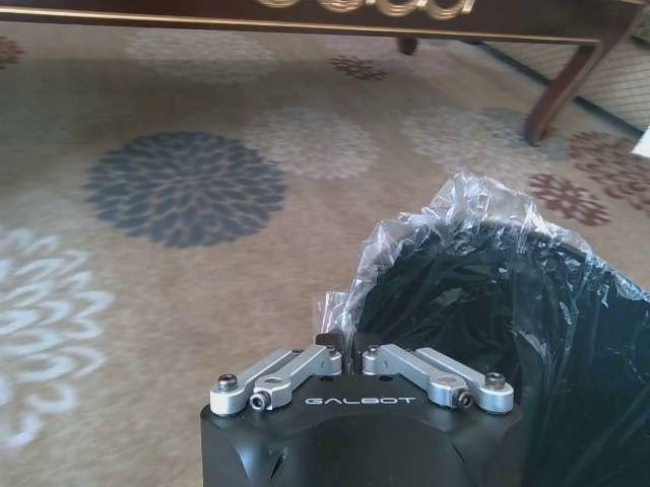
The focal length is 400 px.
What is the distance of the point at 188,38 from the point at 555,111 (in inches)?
45.46

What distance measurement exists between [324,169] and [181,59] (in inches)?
24.82

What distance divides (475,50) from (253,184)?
1.568 metres

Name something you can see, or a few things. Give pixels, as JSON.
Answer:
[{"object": "trash bin", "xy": [488, 335]}]

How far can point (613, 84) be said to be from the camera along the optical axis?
1.440 metres

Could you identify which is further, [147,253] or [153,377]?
[147,253]

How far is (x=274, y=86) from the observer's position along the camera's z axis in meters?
1.166

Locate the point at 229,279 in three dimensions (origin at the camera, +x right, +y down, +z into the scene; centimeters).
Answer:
(-15.6, 4.9, 63.7)

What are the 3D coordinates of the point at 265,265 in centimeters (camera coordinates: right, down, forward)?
(-10.3, 2.8, 67.4)

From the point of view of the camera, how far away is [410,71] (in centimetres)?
148.3

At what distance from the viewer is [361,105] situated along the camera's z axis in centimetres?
119.0

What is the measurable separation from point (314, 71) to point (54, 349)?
1111 millimetres

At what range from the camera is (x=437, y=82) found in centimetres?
144.9

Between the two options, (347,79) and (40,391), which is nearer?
(40,391)

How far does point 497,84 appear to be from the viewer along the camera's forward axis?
5.160 ft

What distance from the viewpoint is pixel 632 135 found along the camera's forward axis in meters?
1.469

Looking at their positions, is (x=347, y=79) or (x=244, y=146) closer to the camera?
(x=244, y=146)

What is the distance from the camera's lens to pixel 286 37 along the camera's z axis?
149.0cm
